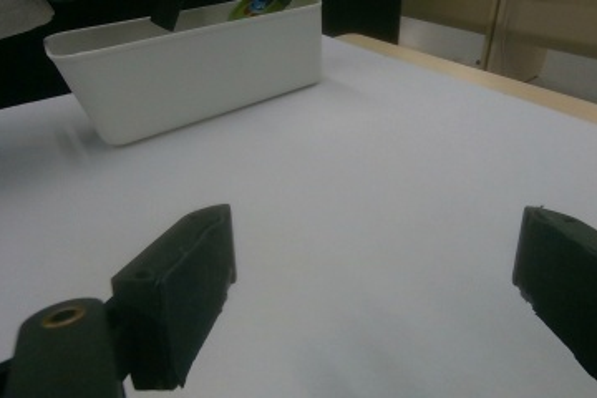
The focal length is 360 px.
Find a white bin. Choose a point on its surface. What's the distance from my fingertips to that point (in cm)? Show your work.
Where the fingertips would meet: pixel (369, 219), depth ≈ 11.2 cm
White bin: pixel (155, 78), depth ≈ 34.9 cm
Ahead = object depth - fingertip depth = 34.9 - 11.2 = 23.7 cm
Right of the fingertips ≈ -19.0 cm
Down from the fingertips ≈ -12.3 cm
Total distance = √(ahead² + right² + down²) = √(23.7² + (-19.0)² + (-12.3)²) = 32.8 cm
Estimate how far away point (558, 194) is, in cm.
28.4
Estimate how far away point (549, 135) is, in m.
0.352
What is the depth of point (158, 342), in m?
0.064
